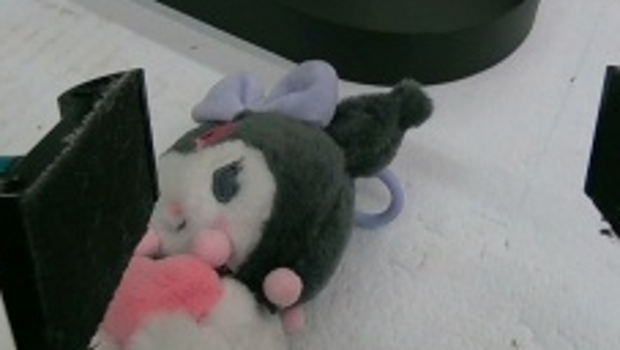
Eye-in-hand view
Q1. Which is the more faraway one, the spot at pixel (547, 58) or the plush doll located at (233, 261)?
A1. Given the spot at pixel (547, 58) and the plush doll located at (233, 261), the farther one from the lens is the spot at pixel (547, 58).

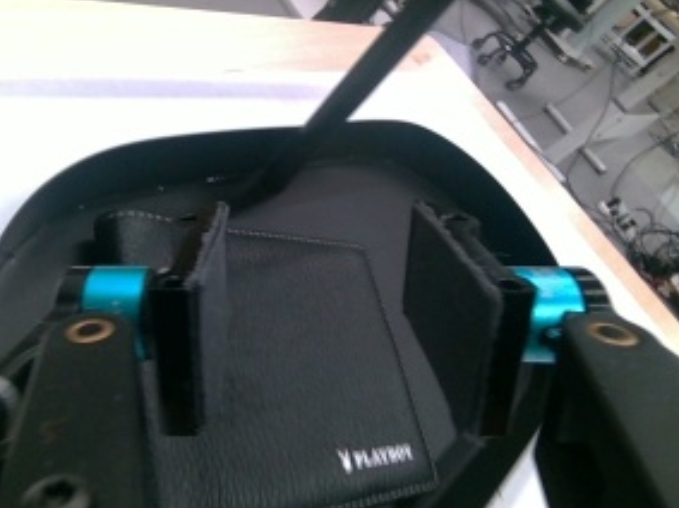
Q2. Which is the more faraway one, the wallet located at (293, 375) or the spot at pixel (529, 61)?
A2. Given the wallet located at (293, 375) and the spot at pixel (529, 61), the farther one from the lens is the spot at pixel (529, 61).

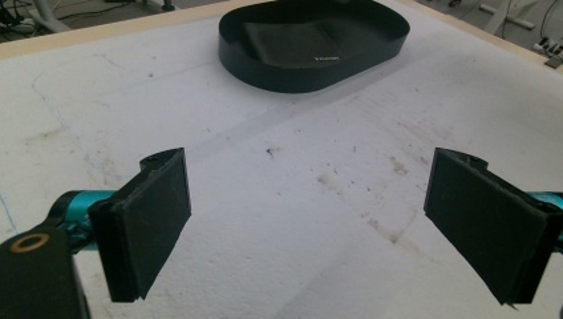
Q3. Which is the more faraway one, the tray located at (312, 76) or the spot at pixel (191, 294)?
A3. Given the tray located at (312, 76) and the spot at pixel (191, 294), the farther one from the lens is the tray located at (312, 76).

